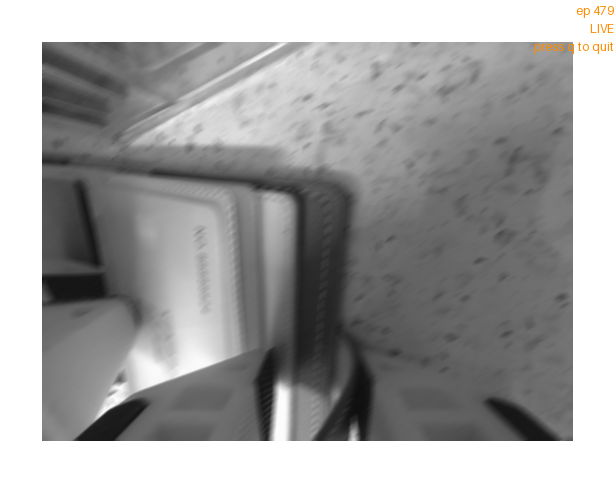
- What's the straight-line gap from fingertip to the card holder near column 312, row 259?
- about 3.3 cm
